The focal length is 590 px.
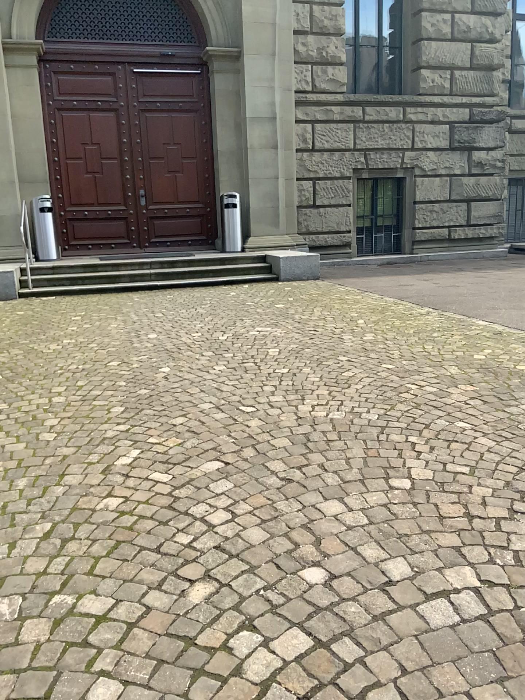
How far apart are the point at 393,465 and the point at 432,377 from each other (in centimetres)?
155

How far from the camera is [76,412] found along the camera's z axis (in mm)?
3607

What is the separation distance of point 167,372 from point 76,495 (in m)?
1.91

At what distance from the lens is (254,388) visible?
394cm

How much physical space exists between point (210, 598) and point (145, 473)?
3.31 ft

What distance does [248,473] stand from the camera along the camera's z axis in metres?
2.71

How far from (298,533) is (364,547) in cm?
25

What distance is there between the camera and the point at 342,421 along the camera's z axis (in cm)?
333

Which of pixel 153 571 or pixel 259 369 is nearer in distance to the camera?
pixel 153 571

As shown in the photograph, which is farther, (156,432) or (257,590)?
(156,432)

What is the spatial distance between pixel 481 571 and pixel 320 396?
1.90 m

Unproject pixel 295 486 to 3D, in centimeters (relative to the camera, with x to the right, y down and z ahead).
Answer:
(15, 63, 256)

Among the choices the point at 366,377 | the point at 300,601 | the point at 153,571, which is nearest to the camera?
the point at 300,601

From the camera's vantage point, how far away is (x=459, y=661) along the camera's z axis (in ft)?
5.10

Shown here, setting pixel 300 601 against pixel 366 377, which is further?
pixel 366 377

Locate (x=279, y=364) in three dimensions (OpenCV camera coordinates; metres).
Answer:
(0.14, 0.17, 4.52)

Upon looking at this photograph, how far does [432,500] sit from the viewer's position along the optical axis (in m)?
2.40

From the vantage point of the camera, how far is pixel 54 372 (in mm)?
4598

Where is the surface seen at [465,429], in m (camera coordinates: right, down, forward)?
(1.10, 0.47, 3.17)

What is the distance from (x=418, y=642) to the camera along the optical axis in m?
1.62

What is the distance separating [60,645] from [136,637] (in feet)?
0.70

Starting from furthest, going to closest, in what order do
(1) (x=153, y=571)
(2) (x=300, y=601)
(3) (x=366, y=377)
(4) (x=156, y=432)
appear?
(3) (x=366, y=377) → (4) (x=156, y=432) → (1) (x=153, y=571) → (2) (x=300, y=601)

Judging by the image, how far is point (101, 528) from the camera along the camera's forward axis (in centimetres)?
227
